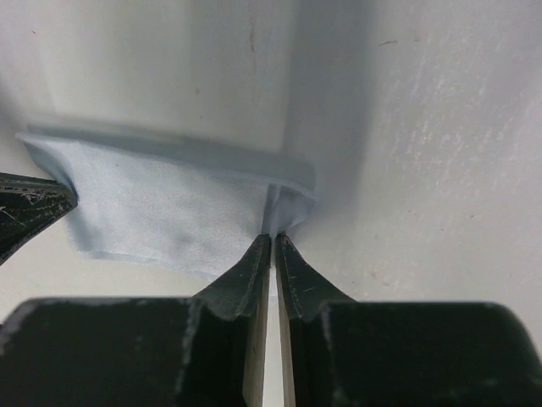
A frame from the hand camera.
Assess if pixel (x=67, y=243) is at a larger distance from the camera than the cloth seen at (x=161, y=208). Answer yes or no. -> Yes.
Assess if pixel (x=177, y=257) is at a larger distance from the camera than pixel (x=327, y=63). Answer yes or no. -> Yes.
